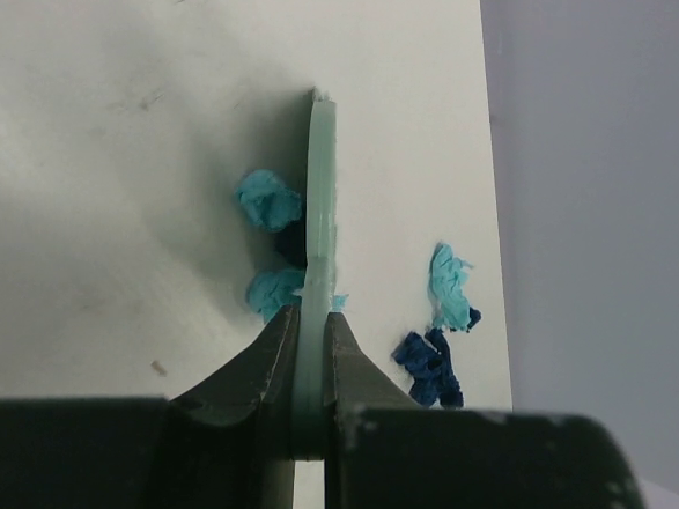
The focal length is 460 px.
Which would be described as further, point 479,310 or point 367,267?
point 479,310

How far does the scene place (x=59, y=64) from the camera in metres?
0.16

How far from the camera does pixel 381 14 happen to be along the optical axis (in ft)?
0.91

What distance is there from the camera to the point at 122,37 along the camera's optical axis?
0.560ft

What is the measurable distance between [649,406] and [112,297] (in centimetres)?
69.7

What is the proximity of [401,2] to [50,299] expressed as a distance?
10.28 inches

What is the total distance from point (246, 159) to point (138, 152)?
57 millimetres

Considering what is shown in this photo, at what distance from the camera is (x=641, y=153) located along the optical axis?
1.284ft

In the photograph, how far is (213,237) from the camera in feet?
0.74

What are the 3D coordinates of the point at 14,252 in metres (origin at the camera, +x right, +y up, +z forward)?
(-0.118, 0.001, 0.161)

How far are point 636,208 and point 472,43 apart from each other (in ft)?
0.73

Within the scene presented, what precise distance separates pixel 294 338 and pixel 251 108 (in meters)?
0.15

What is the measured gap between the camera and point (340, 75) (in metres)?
0.27

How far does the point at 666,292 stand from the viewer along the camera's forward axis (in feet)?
1.55

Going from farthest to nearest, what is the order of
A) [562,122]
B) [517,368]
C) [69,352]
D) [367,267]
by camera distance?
[517,368] → [562,122] → [367,267] → [69,352]

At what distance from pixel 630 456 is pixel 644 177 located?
552mm

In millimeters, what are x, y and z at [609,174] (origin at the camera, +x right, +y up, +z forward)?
(247, 74, 422)

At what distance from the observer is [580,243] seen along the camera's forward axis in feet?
1.63

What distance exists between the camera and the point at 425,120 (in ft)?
1.14

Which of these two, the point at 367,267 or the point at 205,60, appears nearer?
the point at 205,60

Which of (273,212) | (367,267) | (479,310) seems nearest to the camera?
(273,212)

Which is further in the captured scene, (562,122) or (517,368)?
(517,368)

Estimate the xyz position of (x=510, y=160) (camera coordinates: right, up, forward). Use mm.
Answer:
(177, 98, 477)
